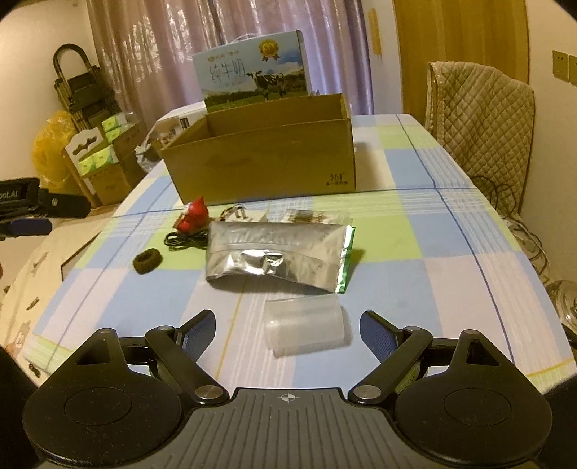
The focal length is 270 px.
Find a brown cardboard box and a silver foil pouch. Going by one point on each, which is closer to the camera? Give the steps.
Brown cardboard box: pixel (291, 147), depth ≈ 40.4 cm
Silver foil pouch: pixel (301, 253), depth ≈ 30.0 cm
Depths: 30.0 < 40.4
Closer: silver foil pouch
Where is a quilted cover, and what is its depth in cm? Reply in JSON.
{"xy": [479, 111], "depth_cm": 59.6}
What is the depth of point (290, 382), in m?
0.229
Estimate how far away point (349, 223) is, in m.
0.386
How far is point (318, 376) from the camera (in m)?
0.228
